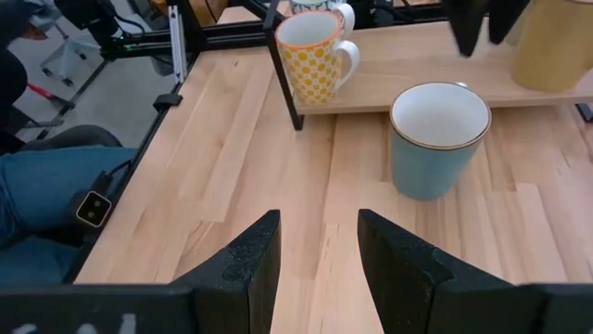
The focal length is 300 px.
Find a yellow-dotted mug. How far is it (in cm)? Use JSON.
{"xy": [320, 65], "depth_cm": 38.2}
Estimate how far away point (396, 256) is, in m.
0.075
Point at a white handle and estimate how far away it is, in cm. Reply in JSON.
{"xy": [345, 45], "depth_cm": 36.7}
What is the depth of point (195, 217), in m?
0.437
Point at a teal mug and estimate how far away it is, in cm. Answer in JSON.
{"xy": [441, 116], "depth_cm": 30.8}
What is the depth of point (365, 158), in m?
0.436
